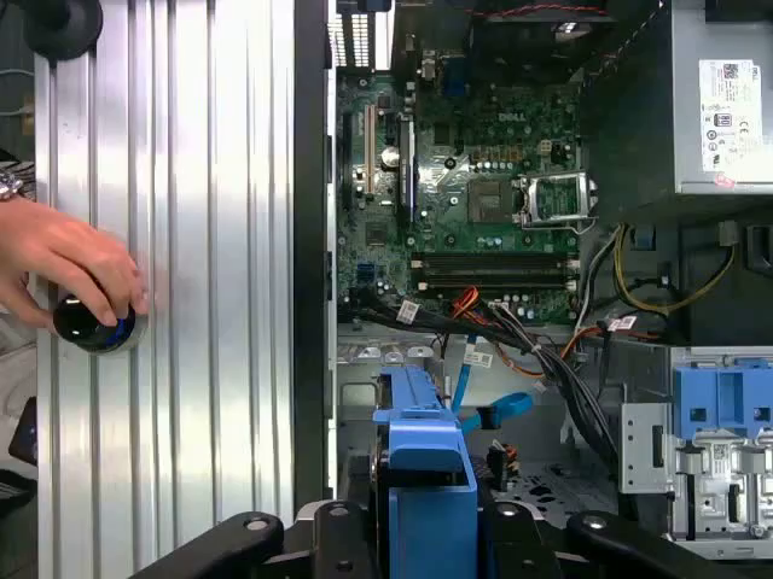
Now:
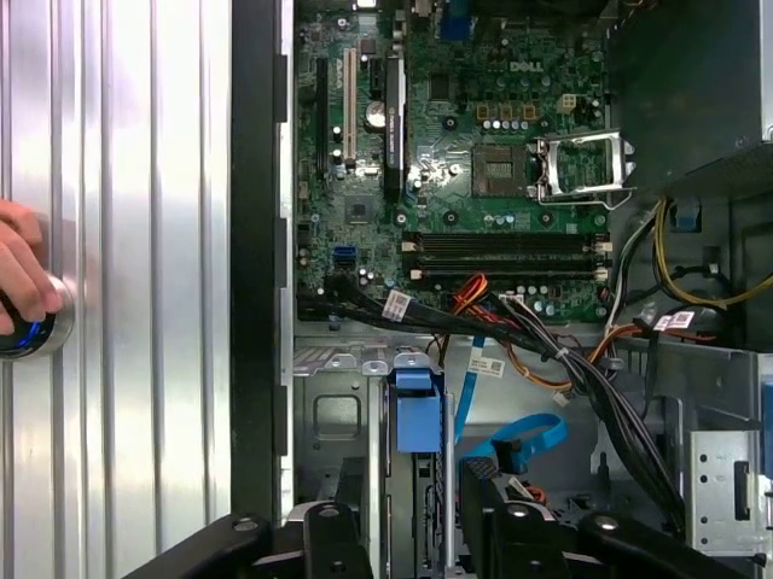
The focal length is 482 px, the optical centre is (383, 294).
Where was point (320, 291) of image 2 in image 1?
[346, 299]
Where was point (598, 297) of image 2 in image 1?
[569, 304]
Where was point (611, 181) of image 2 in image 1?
[579, 211]
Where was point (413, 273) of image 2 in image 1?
[420, 285]
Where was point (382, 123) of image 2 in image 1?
[395, 164]
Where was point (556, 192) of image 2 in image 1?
[535, 219]
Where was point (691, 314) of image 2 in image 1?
[634, 318]
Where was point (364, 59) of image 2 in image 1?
[381, 113]
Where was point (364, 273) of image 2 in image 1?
[381, 285]
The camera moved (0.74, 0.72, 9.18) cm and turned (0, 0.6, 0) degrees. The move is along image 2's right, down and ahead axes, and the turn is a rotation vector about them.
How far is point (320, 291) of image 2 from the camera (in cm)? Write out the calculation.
Match in image 1: (346, 299)
Lens distortion: small
Without the rotation = (346, 299) rotated by (0, -0.6, 0) degrees = (341, 299)
Shift in x = 341 - 320 = 21 px
Pixels from centre = 341 - 383 = -42 px
Depth = (focal length * move right - pixels from centre * move ahead) / shift = (482 * 0.74 - (-42) * 9.18) / 21 = (356.68 - (-385.56)) / 21 = 742.24 / 21 = 35.3 cm
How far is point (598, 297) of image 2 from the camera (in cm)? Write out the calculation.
Match in image 1: (569, 304)
Lens distortion: small
Without the rotation = (569, 304) rotated by (0, -0.6, 0) degrees = (563, 304)
Shift in x = 563 - 598 = -35 px
Pixels from centre = 563 - 383 = 180 px
Depth = (focal length * move right - pixels from centre * move ahead) / shift = (482 * 0.74 - 180 * 9.18) / (-35) = (356.68 - 1652.4) / (-35) = -1295.72 / (-35) = 37.0 cm
